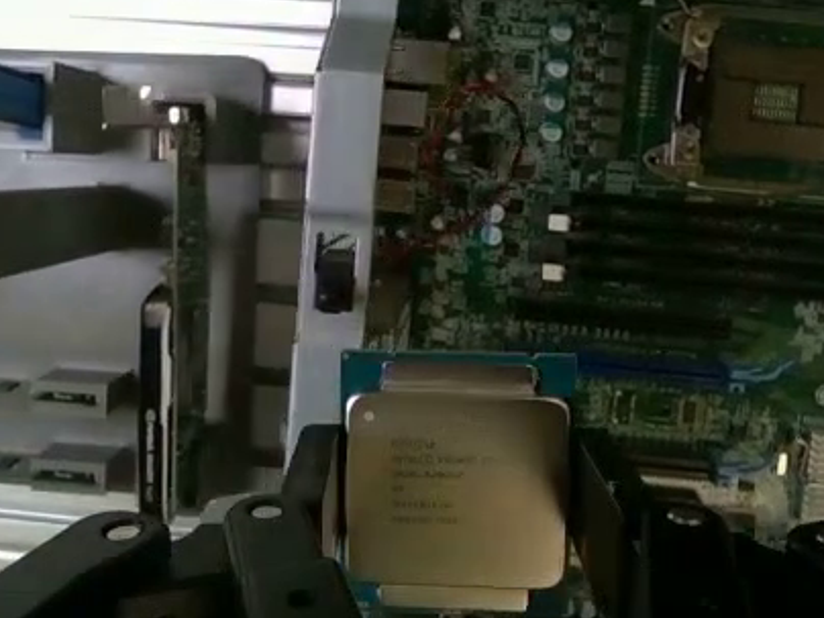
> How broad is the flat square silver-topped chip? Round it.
From the image, the width of the flat square silver-topped chip is estimated at 4 cm.
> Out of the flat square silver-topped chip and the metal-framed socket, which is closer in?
The nearer to the camera, of the flat square silver-topped chip and the metal-framed socket, is the flat square silver-topped chip.
